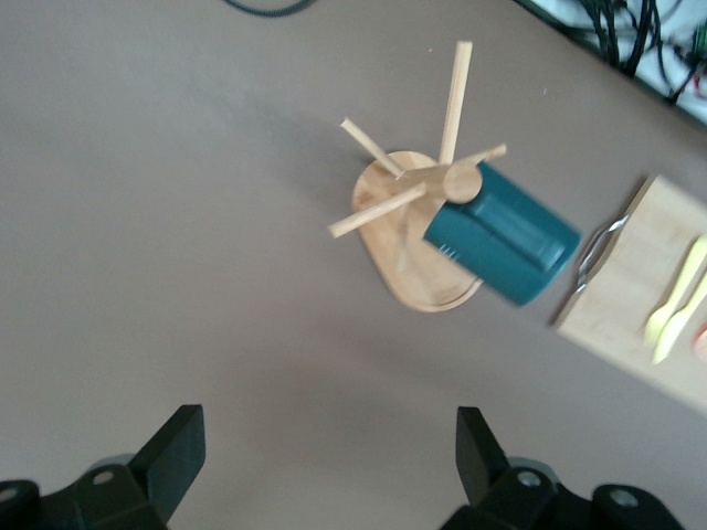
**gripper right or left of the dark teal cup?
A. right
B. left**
B

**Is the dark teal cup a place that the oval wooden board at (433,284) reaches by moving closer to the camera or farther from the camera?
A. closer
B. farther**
A

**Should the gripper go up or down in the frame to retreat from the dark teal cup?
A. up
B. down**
B

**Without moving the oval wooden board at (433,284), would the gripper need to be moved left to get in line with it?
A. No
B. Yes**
A

